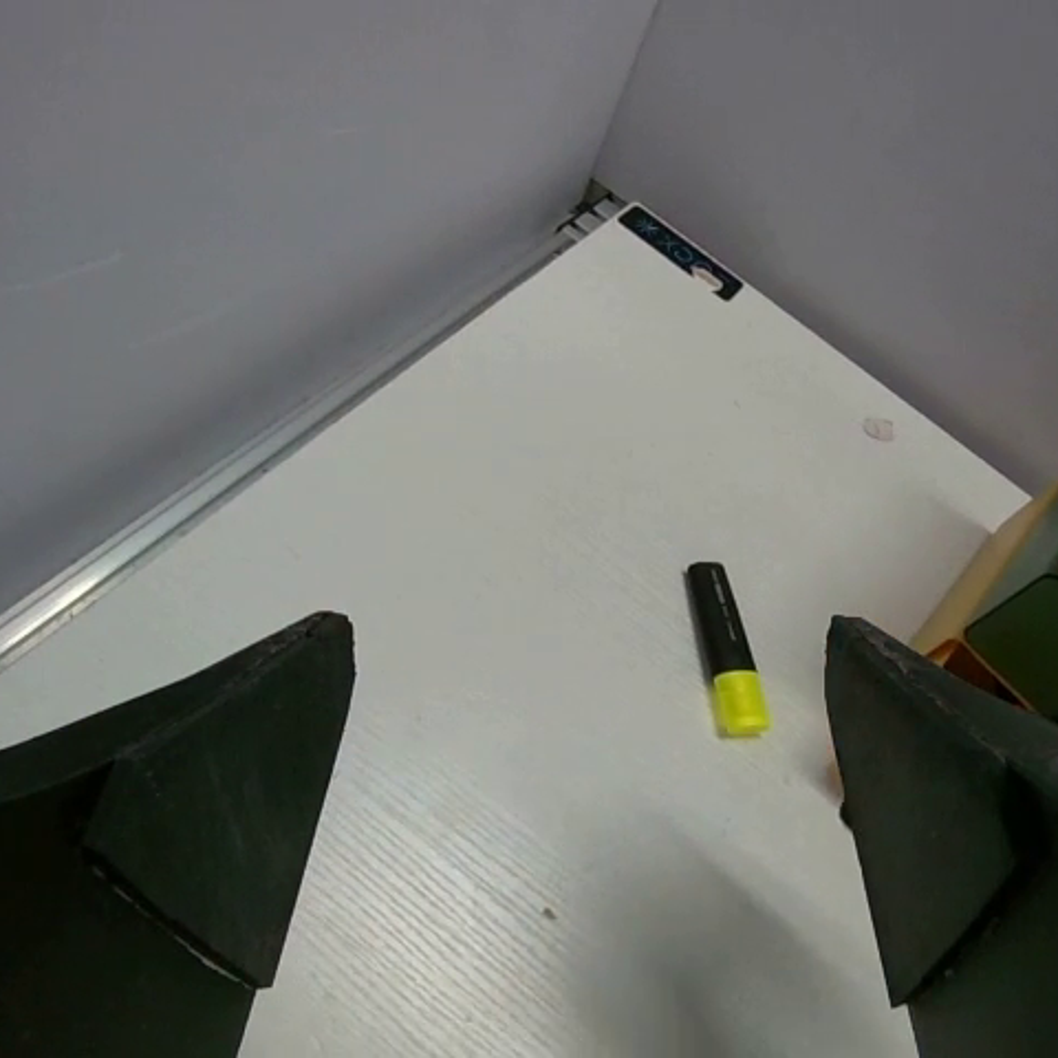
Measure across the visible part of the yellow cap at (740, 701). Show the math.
True size ~ 3.5 cm
Edge pixels: (740, 671), (740, 735)
Size in the image = 735 - 671 = 64 px
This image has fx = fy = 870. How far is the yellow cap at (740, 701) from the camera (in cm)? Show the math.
Depth = focal length * true size / size in the image = 870 * 3.5 / 64 = 47.6 cm
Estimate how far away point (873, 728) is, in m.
0.12
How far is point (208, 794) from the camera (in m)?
0.10
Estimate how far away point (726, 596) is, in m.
0.51
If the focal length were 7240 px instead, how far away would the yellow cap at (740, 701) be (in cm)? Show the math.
Depth = focal length * true size / size in the image = 7240 * 3.5 / 64 = 395.9 cm
